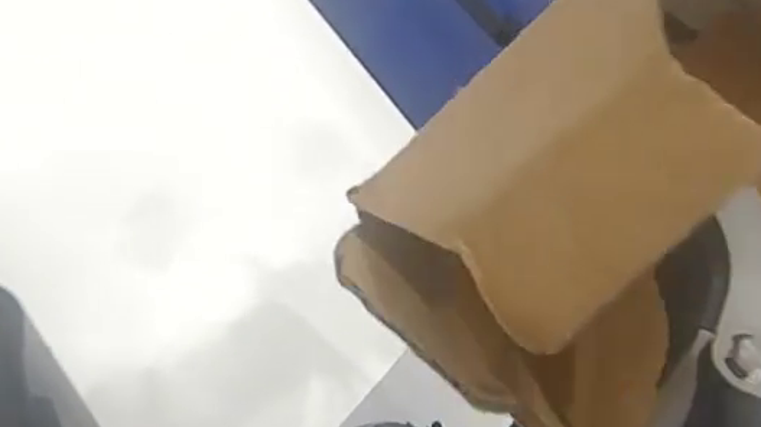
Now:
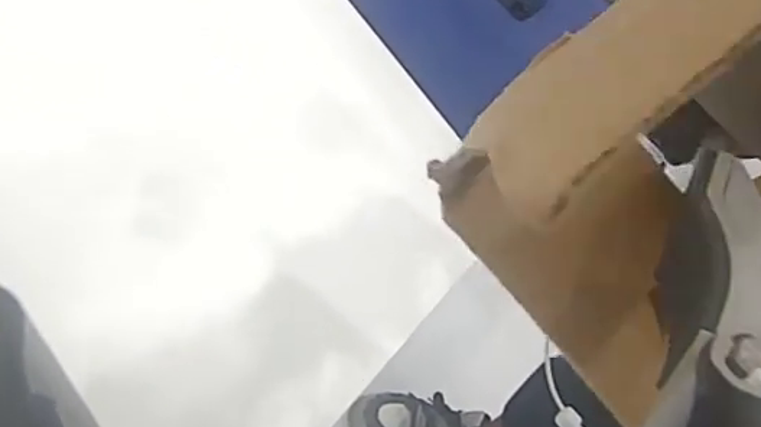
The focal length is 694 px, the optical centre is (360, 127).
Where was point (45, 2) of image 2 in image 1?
[25, 39]
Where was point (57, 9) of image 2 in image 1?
[36, 46]
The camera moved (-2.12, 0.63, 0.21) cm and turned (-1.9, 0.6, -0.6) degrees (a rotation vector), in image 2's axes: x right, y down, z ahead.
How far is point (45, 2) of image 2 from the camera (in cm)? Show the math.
In image 1: (25, 39)
Lens distortion: small
Corrected for the turn = (25, 39) rotated by (1.9, -0.6, 0.6) degrees = (15, 11)
Shift in x = 15 - 45 = -30 px
Pixels from centre = 15 - 360 = -345 px
Depth = (focal length * move right - pixels from centre * move ahead) / shift = (694 * (-2.12) - (-345) * 0.21) / (-30) = (-1471.28 - (-72.45)) / (-30) = -1398.83 / (-30) = 46.6 cm
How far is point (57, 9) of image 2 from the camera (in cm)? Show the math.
In image 1: (36, 46)
Lens distortion: small
Corrected for the turn = (36, 46) rotated by (1.9, -0.6, 0.6) degrees = (27, 19)
Shift in x = 27 - 57 = -30 px
Pixels from centre = 27 - 360 = -333 px
Depth = (focal length * move right - pixels from centre * move ahead) / shift = (694 * (-2.12) - (-333) * 0.21) / (-30) = (-1471.28 - (-69.93)) / (-30) = -1401.35 / (-30) = 46.7 cm
